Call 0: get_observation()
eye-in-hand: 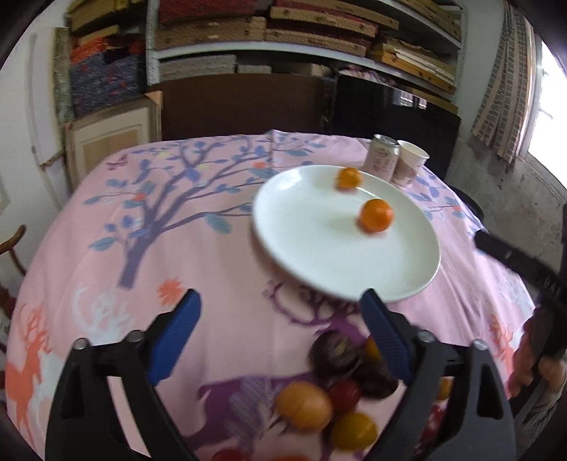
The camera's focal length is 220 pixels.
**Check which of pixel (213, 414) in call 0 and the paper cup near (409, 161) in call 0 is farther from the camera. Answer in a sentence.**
Between pixel (213, 414) in call 0 and the paper cup near (409, 161) in call 0, the greater distance from the camera belongs to the paper cup near (409, 161) in call 0.

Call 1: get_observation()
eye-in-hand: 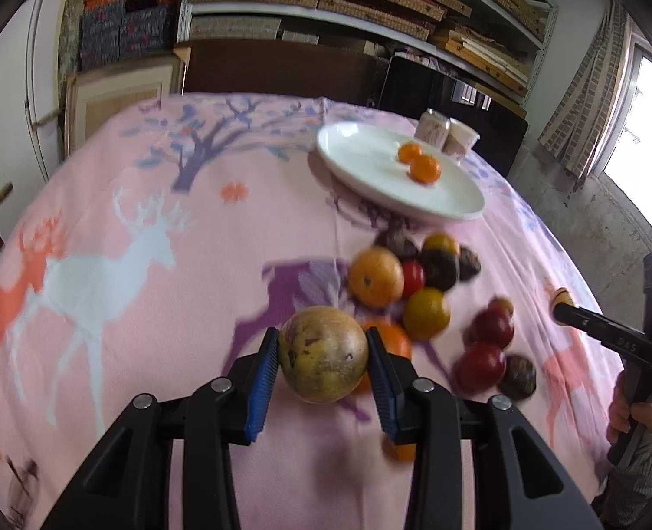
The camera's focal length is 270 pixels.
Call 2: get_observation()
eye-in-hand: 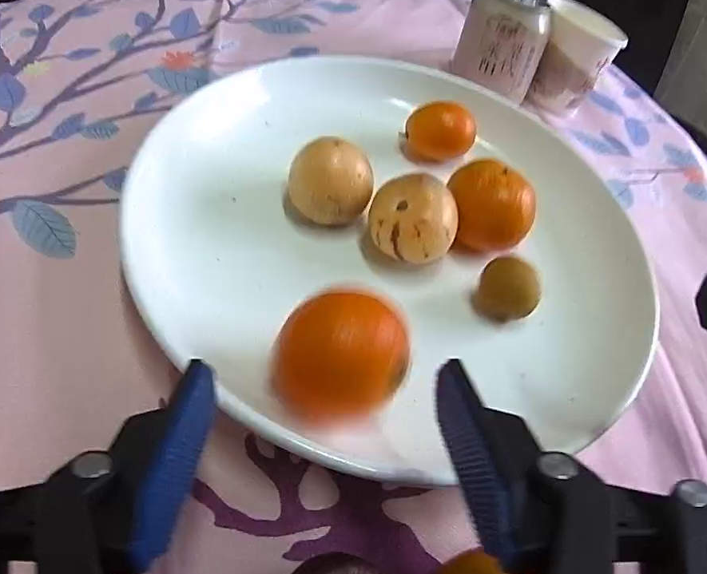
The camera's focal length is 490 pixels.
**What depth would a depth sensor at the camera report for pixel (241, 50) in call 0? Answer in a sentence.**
Pixel (241, 50) in call 0 has a depth from the camera of 81.9 cm.

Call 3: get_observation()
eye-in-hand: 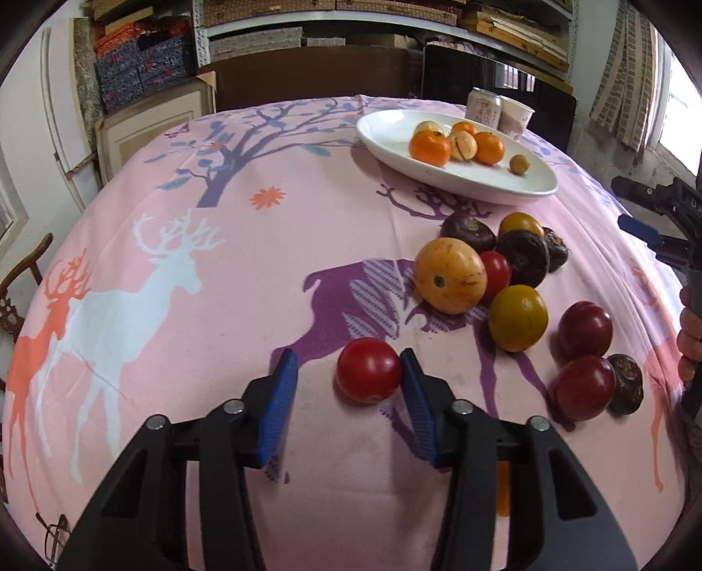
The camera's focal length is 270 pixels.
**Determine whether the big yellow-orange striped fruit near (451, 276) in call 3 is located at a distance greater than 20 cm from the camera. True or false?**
false

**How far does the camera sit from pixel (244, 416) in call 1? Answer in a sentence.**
Judging by eye, pixel (244, 416) in call 1 is 6.3 cm from the camera.

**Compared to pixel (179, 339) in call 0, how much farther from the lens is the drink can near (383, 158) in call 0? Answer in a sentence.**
The additional distance from the camera to the drink can near (383, 158) in call 0, beyond pixel (179, 339) in call 0, is 28.2 cm.

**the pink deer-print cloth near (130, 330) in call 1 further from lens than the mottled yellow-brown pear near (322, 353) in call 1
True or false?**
true

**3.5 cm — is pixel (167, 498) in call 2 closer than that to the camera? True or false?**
false

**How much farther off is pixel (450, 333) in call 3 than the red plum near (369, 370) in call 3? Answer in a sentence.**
Pixel (450, 333) in call 3 is more remote from the camera than the red plum near (369, 370) in call 3 by 3.7 cm.

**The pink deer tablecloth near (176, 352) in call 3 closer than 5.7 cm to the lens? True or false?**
false

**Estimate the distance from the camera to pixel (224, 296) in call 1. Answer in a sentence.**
Pixel (224, 296) in call 1 is at a depth of 17.9 cm.

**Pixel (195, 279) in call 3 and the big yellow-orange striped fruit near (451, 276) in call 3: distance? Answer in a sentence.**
The direct distance between pixel (195, 279) in call 3 and the big yellow-orange striped fruit near (451, 276) in call 3 works out to 16.2 cm.

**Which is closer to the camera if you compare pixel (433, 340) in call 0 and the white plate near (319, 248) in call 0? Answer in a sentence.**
Weighing pixel (433, 340) in call 0 against the white plate near (319, 248) in call 0 for camera distance, the nearer is pixel (433, 340) in call 0.

